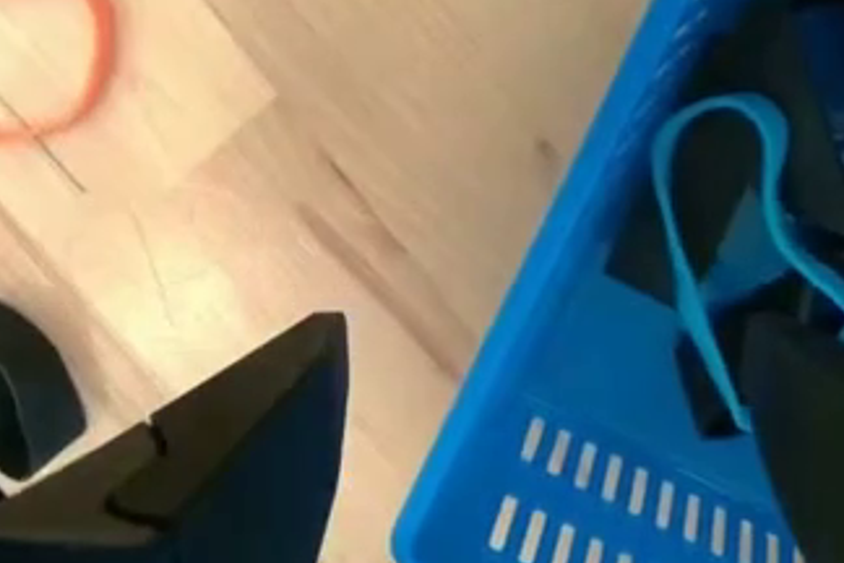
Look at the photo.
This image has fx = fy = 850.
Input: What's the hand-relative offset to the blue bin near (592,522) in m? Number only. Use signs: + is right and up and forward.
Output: [+0.016, -0.080, +0.060]
